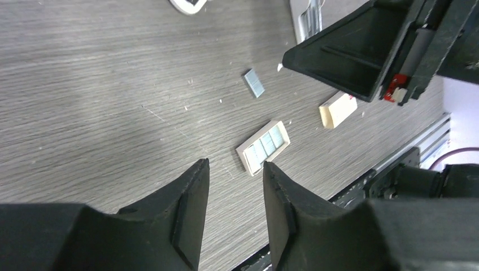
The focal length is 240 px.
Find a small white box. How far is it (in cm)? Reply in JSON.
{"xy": [340, 106], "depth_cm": 30.8}
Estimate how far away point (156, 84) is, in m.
0.19
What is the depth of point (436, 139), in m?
0.57
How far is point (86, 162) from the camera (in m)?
0.17
